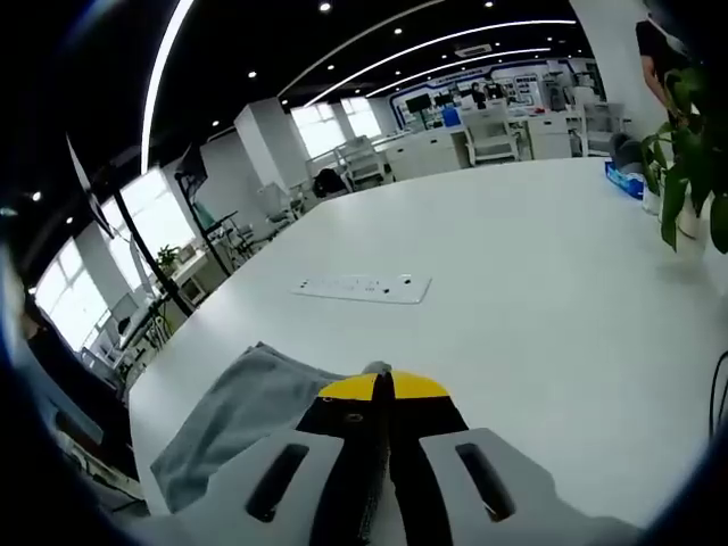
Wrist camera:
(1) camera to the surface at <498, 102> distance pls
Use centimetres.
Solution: 210.4 cm
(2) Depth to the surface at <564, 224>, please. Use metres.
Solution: 0.312 m
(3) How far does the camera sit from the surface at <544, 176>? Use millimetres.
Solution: 483 mm
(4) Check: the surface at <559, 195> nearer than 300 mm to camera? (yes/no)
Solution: no
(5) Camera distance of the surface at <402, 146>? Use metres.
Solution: 2.456 m
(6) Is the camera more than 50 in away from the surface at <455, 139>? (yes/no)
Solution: yes
